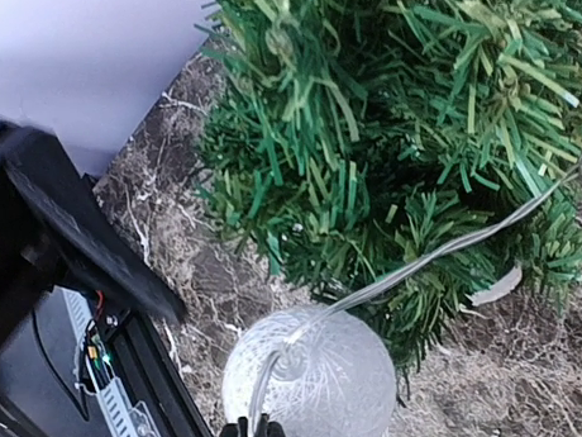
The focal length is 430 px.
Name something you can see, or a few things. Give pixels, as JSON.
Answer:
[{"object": "clear cord", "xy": [401, 276]}]

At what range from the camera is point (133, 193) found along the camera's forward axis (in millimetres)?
563

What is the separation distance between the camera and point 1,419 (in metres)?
0.09

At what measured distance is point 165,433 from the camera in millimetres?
390

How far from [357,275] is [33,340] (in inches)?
25.98

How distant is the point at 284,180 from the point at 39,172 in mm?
77

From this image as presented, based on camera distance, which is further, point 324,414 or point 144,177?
point 144,177

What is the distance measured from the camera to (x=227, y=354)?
0.39 metres

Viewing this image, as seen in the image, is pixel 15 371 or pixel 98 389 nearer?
pixel 98 389

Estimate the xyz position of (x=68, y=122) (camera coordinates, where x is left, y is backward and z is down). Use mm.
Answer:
(344, -603, -152)

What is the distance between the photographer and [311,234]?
0.13 meters

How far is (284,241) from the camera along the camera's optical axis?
0.456ft

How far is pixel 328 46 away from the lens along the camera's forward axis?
83 millimetres

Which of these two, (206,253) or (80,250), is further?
(206,253)

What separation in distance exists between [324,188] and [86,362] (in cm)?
50.3

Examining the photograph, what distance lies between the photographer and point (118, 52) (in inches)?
23.23

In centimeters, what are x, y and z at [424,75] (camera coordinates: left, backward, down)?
(-3.2, -9.6, -3.4)

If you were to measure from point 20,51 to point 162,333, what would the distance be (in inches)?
17.39
